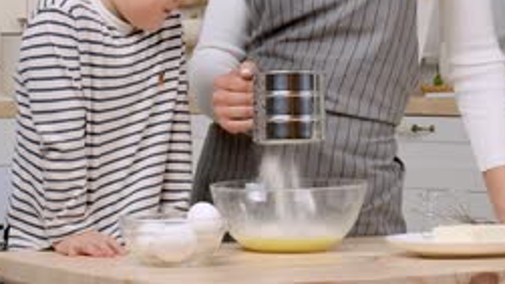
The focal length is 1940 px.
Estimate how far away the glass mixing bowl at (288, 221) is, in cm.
204.5
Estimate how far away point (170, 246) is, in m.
1.911
